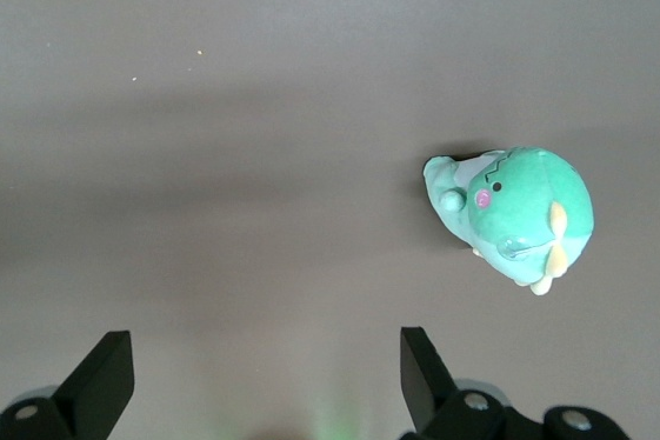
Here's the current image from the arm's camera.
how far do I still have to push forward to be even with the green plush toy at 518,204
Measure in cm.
22.2 cm
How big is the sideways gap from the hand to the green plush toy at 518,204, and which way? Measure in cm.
20.1 cm to the right
